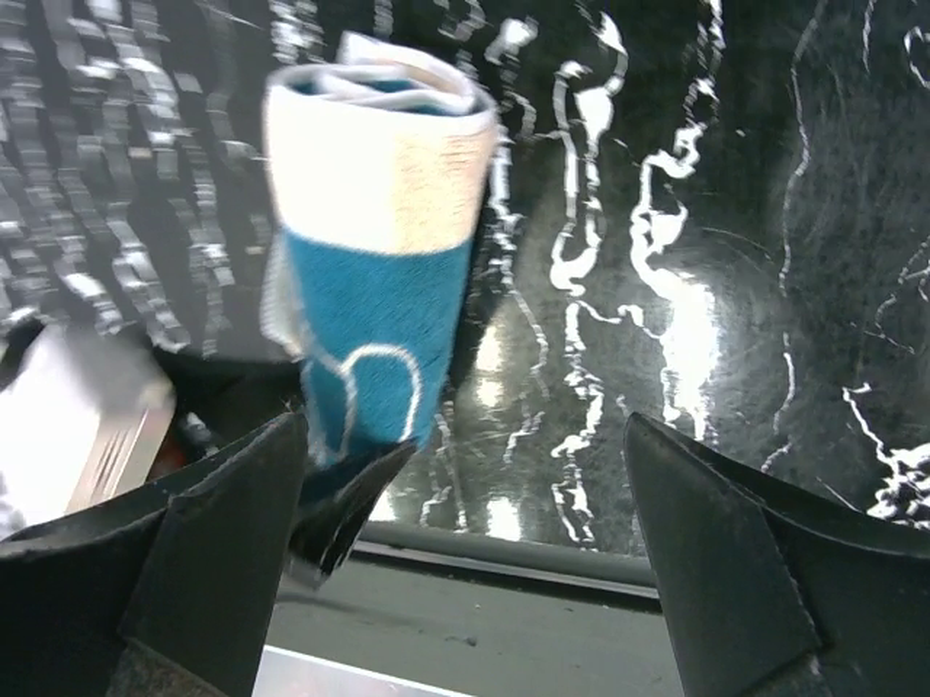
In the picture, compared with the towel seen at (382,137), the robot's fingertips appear lower.
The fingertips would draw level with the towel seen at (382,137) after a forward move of 10.7 centimetres.
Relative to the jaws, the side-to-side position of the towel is 2.9 centimetres left.
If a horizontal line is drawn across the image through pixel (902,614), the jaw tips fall above it.
